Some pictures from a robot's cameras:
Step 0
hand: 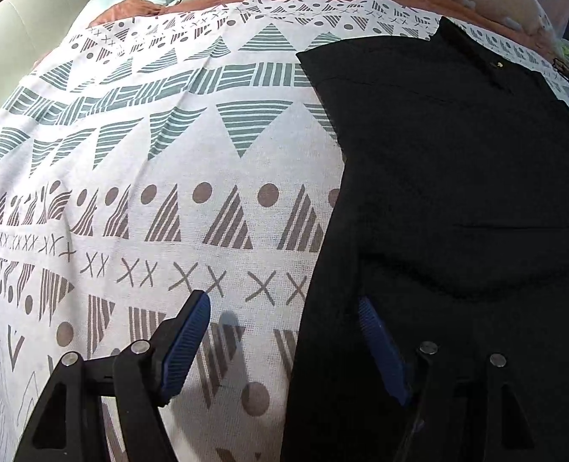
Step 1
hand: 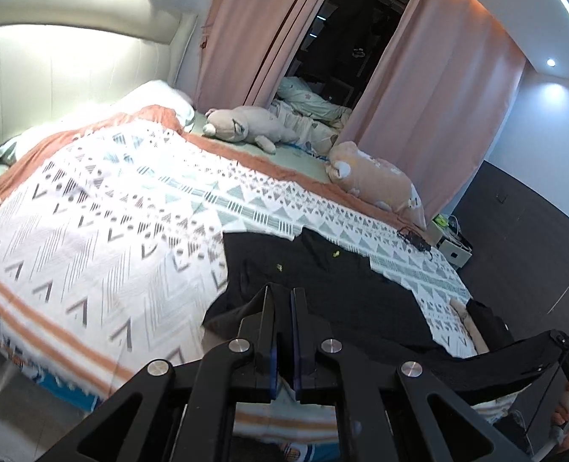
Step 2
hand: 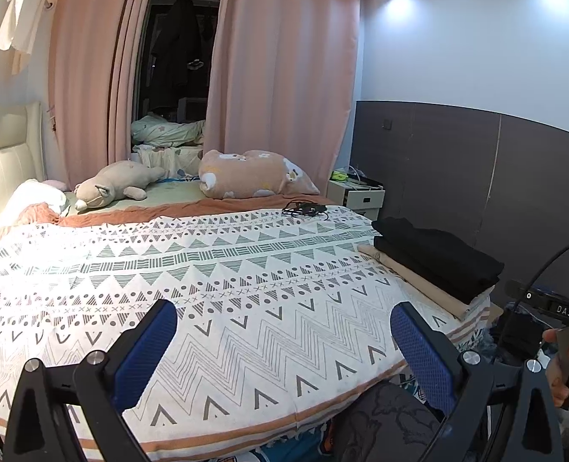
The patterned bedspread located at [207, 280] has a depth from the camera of 62 cm.
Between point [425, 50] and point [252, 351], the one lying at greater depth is point [425, 50].
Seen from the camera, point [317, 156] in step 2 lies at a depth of 202 cm.
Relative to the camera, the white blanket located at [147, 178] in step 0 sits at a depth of 18 cm.
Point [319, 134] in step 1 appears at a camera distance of 173 cm.
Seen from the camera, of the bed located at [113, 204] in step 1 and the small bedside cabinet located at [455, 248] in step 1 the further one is the small bedside cabinet.
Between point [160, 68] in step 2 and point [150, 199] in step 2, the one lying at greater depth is point [160, 68] in step 2.
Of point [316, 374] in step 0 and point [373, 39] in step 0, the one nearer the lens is point [316, 374] in step 0.
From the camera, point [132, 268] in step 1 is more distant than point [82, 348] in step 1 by 16 cm.
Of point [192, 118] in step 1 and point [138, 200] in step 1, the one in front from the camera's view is point [138, 200] in step 1.
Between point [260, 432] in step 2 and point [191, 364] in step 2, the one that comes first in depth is point [260, 432] in step 2.
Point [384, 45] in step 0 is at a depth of 22 cm.
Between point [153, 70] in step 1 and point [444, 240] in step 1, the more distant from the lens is point [444, 240] in step 1.
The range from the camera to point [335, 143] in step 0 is 18 cm.
